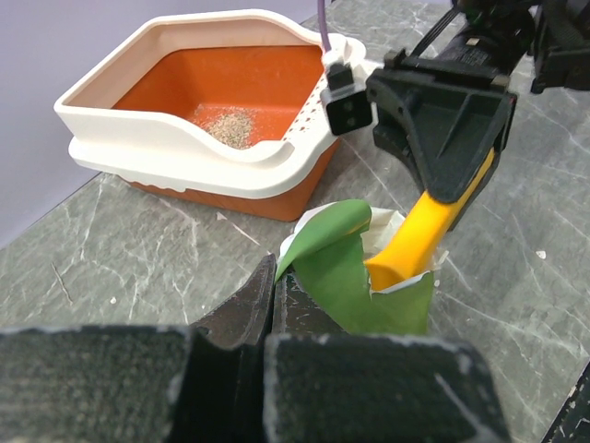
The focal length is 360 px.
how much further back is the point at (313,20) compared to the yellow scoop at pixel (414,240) The point at (313,20) sits 590 millimeters further back.
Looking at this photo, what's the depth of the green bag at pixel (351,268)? 166 millimeters, roughly.
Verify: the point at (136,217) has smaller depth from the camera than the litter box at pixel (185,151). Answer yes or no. no
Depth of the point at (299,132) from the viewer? Around 398 millimeters.
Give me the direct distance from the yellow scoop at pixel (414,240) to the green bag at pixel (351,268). Around 66 millimeters, point to point.
